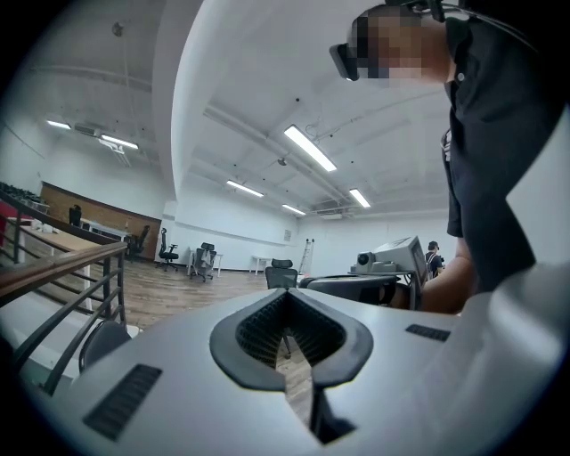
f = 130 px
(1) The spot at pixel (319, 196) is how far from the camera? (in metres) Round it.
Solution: 5.1 m
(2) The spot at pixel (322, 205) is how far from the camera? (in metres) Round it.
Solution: 5.7 m
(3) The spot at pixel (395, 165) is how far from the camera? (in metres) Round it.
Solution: 2.7 m
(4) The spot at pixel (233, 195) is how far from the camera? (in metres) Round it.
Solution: 5.0 m
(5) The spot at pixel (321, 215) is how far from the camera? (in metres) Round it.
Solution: 5.7 m
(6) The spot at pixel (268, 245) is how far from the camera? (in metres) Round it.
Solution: 6.1 m
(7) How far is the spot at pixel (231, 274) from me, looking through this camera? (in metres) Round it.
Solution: 4.5 m
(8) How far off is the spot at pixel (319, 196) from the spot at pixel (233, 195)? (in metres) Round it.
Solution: 3.3 m
